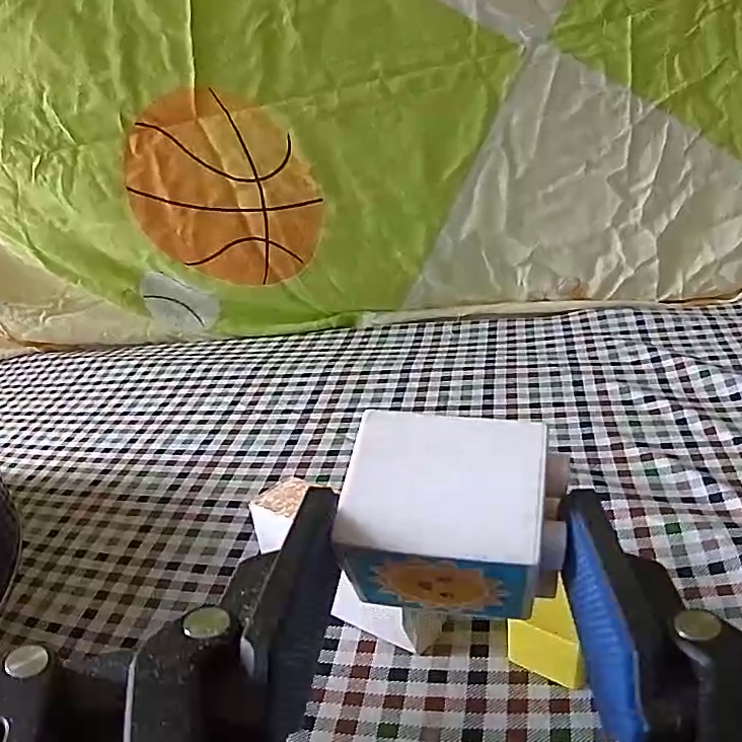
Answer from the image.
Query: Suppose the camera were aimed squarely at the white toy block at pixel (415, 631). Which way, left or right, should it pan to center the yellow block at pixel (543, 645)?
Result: right
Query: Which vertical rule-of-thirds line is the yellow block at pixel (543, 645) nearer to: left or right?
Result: right
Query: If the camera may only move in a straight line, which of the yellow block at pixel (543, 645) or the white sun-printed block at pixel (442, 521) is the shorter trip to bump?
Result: the white sun-printed block
